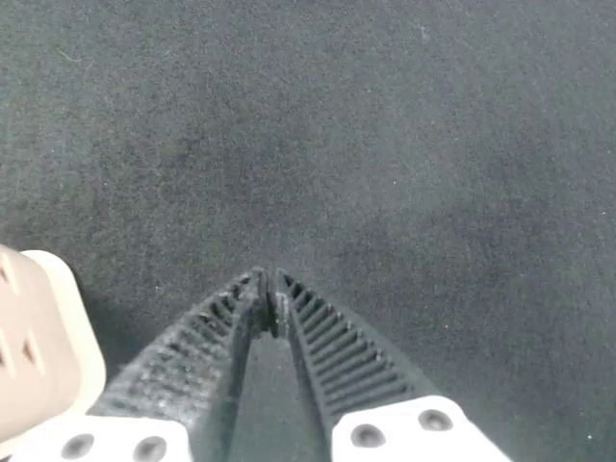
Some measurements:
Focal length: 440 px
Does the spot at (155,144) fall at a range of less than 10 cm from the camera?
No.
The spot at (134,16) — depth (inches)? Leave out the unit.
8.6
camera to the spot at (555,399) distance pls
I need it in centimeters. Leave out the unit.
19.1
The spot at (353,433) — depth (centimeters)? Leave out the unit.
7.3
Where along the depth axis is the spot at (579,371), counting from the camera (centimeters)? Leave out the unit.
19.4
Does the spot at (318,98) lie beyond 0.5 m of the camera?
No.
